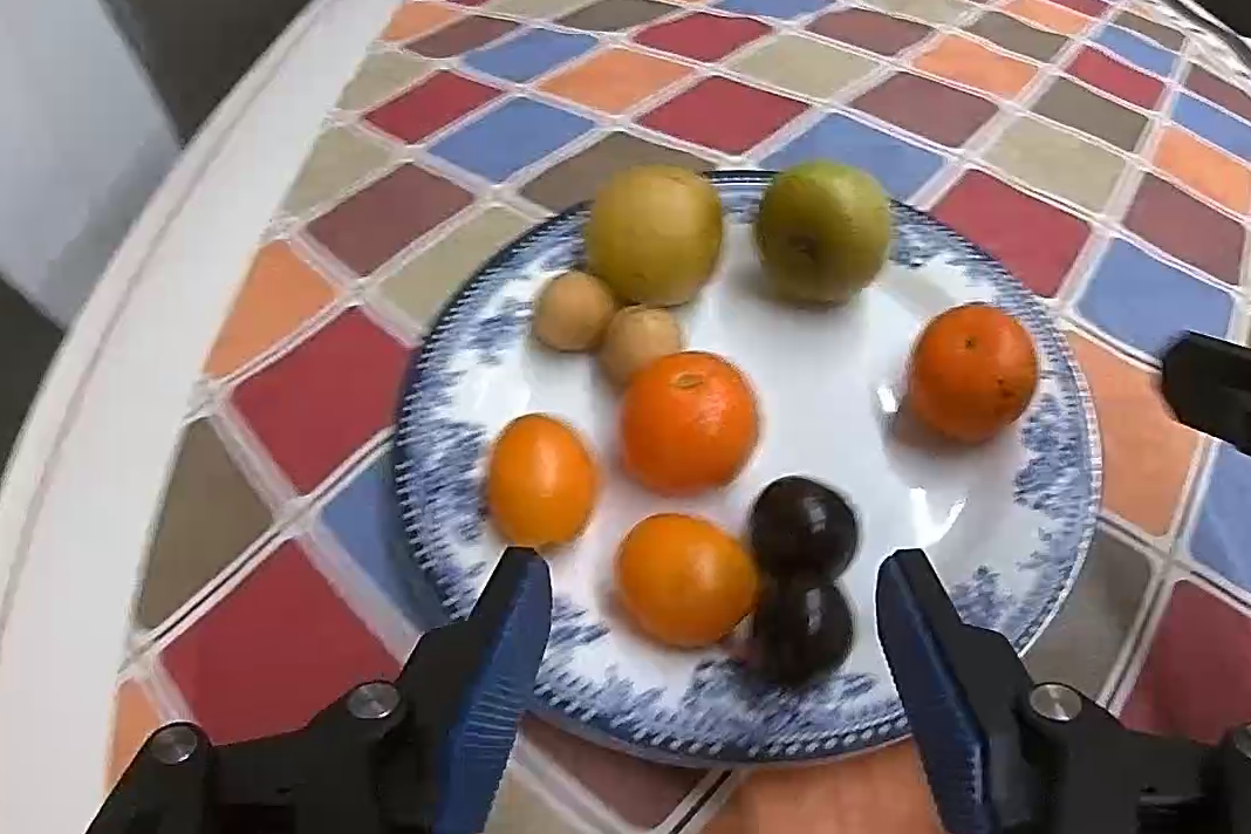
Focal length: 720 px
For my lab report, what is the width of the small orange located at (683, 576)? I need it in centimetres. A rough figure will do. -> 4
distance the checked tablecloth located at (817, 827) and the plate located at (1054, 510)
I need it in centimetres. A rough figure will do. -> 11
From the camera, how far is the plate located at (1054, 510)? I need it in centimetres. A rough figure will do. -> 19
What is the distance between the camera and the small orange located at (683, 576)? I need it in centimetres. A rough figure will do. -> 17
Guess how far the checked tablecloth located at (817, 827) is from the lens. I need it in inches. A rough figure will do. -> 6
